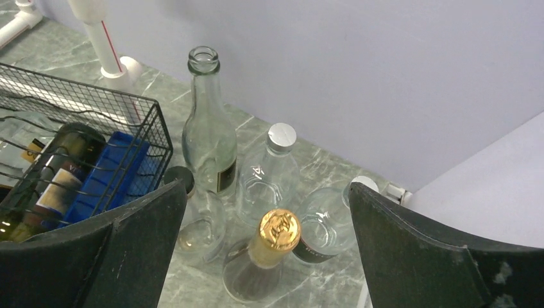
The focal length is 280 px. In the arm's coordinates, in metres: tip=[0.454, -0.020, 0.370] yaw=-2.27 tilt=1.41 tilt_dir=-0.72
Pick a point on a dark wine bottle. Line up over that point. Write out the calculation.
Dark wine bottle: at (34, 205)
Going straight down, the gripper lands at: (238, 275)
Gap right in the image ≈ -0.291 m
Gap up in the image ≈ 0.071 m
Image right, in the arm's axes = (cos(yaw), sin(yaw)) = (cos(-2.27), sin(-2.27)) = (-0.644, -0.765)
Image up, in the arm's axes = (-sin(yaw), cos(yaw)) = (0.765, -0.644)
Move = gap right × image right + gap up × image up = -0.291 × (-0.644, -0.765) + 0.071 × (0.765, -0.644) = (0.242, 0.177) m
Goal = tip + move = (0.454, -0.020) + (0.242, 0.177) = (0.696, 0.157) m
Length of the move = √(0.242² + 0.177²) = 0.300 m
Lined up already (within 0.02 m)? 0.300 ≥ 0.02, so no
